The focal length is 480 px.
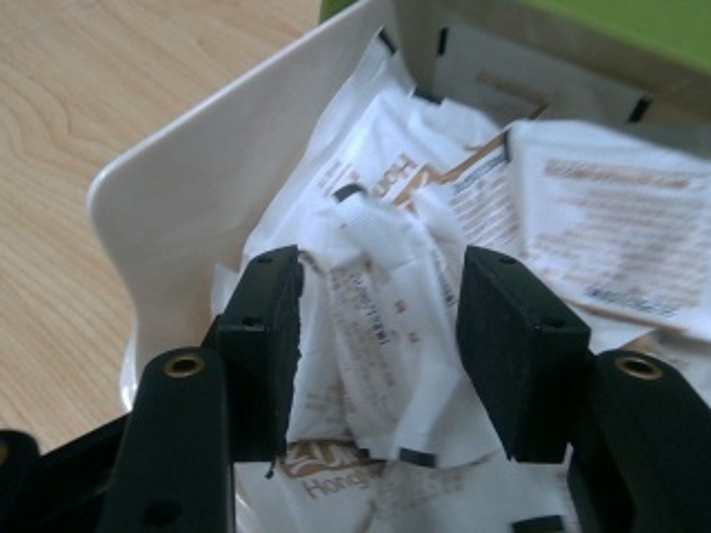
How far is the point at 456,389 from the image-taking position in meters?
0.096

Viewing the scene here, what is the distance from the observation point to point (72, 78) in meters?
0.288

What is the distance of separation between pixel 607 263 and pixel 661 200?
19 mm

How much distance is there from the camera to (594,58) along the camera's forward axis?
137mm

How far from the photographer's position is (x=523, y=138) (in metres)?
0.139

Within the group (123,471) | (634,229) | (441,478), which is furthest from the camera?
(634,229)

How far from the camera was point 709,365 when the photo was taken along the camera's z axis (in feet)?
0.364

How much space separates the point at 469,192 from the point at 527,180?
0.016 meters

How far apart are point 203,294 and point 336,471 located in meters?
0.069

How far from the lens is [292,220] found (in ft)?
0.468

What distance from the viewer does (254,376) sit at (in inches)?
2.90

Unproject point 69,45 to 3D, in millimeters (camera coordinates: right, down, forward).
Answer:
(-189, -146, 308)

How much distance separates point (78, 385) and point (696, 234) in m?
0.205

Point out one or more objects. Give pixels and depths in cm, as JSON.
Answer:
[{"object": "white tray", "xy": [185, 167], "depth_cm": 11.1}]

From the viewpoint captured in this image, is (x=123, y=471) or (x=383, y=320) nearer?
(x=123, y=471)

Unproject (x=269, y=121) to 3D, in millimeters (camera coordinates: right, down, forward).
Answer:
(-22, -38, 125)

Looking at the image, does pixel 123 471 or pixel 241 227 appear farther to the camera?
pixel 241 227

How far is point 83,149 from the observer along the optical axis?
254mm
